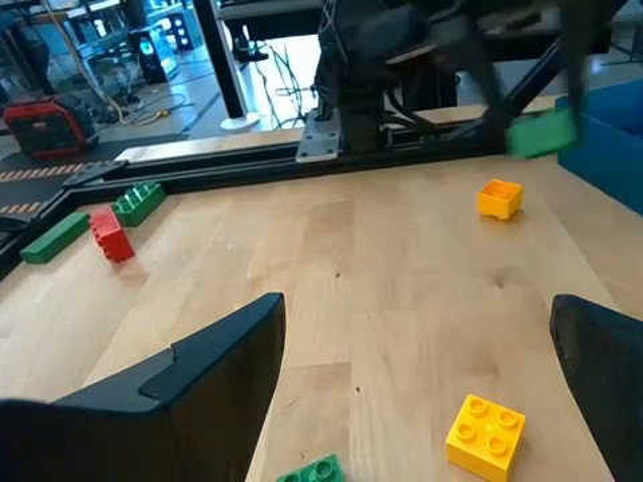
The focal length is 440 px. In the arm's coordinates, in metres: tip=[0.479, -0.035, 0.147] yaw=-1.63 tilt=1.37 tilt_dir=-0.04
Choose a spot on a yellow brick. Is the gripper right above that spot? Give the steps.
Yellow brick: at (485, 431)
Where the gripper would land: below the image
Gap right in the image ~ 0.029 m
Gap up in the image ~ 0.053 m
Image right, in the arm's axes = (cos(yaw), sin(yaw)) = (cos(-1.63), sin(-1.63)) = (-0.059, -0.998)
Image up, in the arm's axes = (-sin(yaw), cos(yaw)) = (0.998, -0.059)
Move = gap right * image right + gap up * image up = 0.029 * (-0.059, -0.998) + 0.053 * (0.998, -0.059) = (0.051, -0.032) m
New position = tip + move = (0.479, -0.035) + (0.051, -0.032) = (0.530, -0.067) m
Distance to move = sqrt(0.051**2 + (-0.032)**2) = 0.060 m
Lined up (within 0.02 m)? 0.060 >= 0.02, so no
